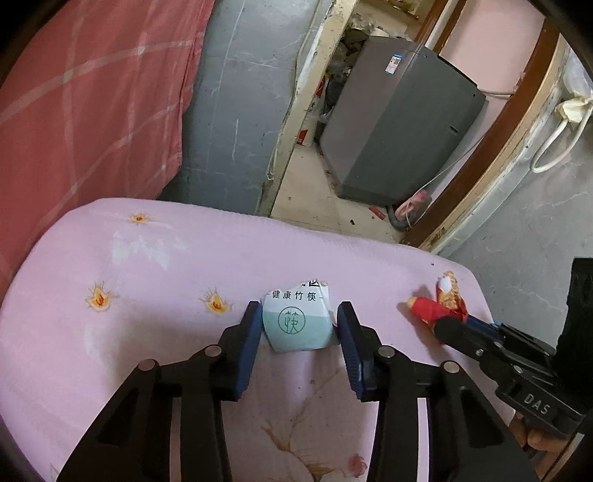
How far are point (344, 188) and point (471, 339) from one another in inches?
40.43

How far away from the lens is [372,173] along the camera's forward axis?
0.989 metres

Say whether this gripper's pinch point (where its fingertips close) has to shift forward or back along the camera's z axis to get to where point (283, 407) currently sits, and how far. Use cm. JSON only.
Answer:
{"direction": "back", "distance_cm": 3.8}

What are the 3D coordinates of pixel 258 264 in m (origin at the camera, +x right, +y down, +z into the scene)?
(-0.024, 0.009, 0.136)

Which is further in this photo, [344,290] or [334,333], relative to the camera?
[344,290]

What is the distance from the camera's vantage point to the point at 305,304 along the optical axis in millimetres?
114

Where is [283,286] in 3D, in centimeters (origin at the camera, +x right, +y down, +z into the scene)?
(-0.8, 2.2, 13.2)

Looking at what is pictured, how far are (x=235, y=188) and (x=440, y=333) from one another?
0.571 m

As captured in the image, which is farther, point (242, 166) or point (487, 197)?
point (487, 197)

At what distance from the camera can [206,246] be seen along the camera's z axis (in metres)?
0.128

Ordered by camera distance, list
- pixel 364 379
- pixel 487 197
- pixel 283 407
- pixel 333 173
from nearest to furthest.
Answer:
pixel 364 379 → pixel 283 407 → pixel 487 197 → pixel 333 173

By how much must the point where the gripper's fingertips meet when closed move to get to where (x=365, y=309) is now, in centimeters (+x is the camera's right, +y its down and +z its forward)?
(4.5, 0.5, 1.3)

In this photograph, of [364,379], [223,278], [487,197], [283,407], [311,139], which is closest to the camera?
[364,379]

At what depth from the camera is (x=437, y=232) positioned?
0.826 m

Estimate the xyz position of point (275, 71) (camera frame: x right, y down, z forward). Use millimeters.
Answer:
(-45, -357, 351)

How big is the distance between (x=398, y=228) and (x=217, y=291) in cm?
115.0

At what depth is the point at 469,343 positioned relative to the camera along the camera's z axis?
10.5 cm

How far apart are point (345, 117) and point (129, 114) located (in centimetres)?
108.4

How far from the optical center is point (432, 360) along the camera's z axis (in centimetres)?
12.9

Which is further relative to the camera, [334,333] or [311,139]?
[311,139]

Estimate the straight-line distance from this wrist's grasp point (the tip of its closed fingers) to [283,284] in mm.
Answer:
17

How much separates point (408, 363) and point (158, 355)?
0.344ft

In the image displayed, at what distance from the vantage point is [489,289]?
0.638 meters

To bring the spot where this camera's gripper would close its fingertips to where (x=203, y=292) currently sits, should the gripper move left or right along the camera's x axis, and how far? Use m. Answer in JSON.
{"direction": "left", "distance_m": 0.050}

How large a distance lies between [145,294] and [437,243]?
100.7cm

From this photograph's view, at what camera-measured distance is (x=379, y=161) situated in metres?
0.932

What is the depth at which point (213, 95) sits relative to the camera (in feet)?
1.214
